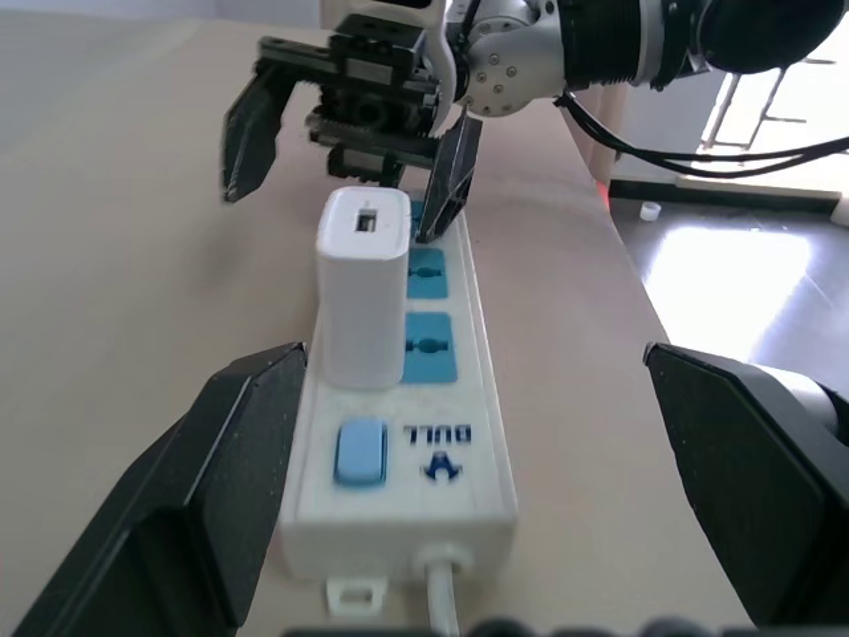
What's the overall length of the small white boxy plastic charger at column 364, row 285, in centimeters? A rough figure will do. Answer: 6 cm.
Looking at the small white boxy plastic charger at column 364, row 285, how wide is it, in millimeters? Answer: 23 mm.
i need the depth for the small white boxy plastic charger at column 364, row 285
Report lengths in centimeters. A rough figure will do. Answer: 13 cm.
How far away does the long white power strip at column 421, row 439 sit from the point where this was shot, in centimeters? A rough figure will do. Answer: 14 cm.
